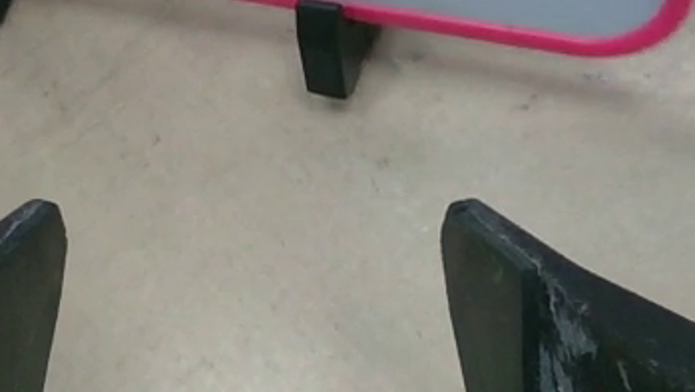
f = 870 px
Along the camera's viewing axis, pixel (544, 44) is 22.4 cm out.
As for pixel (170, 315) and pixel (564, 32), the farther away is pixel (170, 315).
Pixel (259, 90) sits 26.9 cm from the camera.
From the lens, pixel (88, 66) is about 29.7 cm away.
